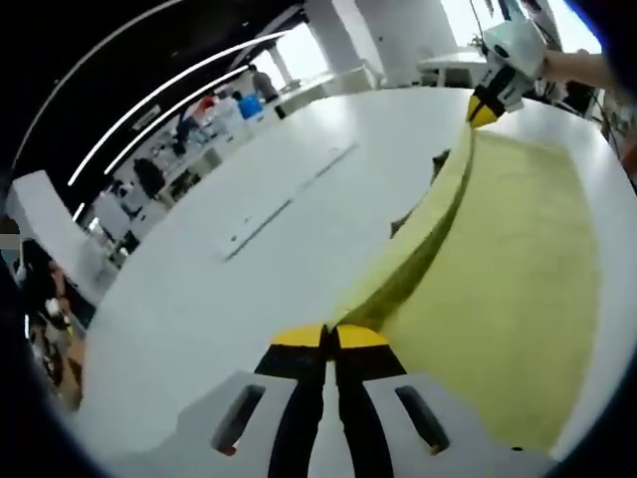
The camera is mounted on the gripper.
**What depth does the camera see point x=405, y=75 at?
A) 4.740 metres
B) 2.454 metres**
B

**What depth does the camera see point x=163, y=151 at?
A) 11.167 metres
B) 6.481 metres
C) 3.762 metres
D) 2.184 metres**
C

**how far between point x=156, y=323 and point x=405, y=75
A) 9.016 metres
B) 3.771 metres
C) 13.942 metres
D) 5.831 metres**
B

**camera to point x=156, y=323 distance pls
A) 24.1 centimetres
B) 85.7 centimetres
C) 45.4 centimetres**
A

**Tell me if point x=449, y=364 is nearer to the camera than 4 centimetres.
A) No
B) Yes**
A

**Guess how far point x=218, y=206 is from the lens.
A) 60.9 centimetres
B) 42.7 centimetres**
B

